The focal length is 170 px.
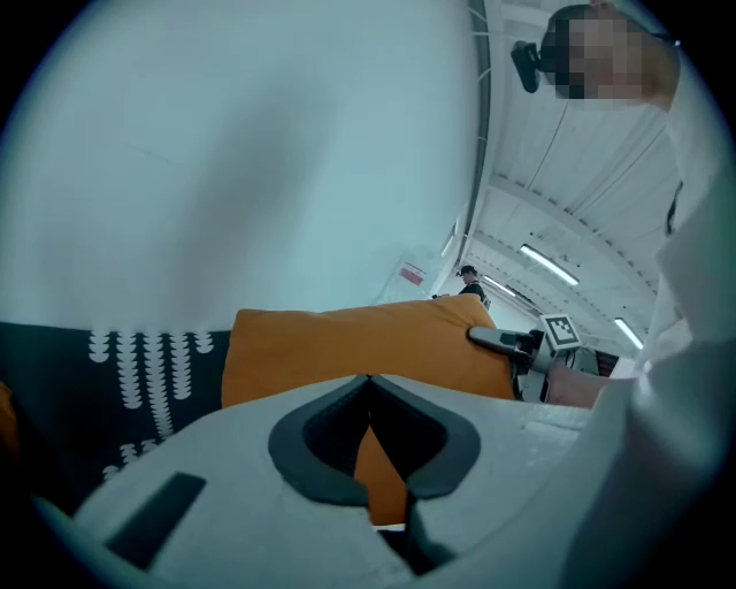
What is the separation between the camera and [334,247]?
2.148ft

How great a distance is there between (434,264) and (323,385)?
1.16 m

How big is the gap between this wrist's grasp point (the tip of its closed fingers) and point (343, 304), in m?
0.84

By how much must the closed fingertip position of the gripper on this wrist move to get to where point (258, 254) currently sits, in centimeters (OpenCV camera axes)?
(-30.6, -15.2, 31.0)

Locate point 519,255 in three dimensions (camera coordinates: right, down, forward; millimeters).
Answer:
(3403, -798, 3163)

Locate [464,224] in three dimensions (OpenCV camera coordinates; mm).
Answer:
(1955, -1360, 3172)

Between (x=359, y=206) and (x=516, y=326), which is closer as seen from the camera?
(x=359, y=206)

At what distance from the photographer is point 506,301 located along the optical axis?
4.76 meters

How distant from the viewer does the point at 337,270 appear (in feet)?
2.46

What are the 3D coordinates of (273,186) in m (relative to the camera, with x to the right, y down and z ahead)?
(-0.232, -0.255, 0.355)

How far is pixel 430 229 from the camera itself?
1489mm

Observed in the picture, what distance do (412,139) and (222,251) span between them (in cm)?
87.0

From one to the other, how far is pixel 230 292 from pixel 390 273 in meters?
1.02

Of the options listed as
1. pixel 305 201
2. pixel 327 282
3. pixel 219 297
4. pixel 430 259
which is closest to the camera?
pixel 219 297

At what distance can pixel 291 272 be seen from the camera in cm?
54.5

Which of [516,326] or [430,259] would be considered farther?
[516,326]

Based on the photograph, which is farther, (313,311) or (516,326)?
(516,326)

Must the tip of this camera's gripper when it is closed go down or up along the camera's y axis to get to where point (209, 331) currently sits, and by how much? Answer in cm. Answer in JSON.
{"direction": "down", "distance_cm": 6.1}

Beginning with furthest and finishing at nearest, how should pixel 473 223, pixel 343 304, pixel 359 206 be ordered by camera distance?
pixel 473 223 → pixel 343 304 → pixel 359 206

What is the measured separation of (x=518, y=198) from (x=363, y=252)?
2.33m

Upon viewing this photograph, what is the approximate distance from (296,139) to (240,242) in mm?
287

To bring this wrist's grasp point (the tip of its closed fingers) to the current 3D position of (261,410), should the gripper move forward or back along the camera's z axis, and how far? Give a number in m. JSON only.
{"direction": "back", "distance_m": 0.048}

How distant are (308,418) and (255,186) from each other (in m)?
0.46

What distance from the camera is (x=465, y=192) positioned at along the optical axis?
1891mm

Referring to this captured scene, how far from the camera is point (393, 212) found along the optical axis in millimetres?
860

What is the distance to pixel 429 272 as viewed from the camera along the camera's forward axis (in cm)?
111.2

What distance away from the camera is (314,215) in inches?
19.77
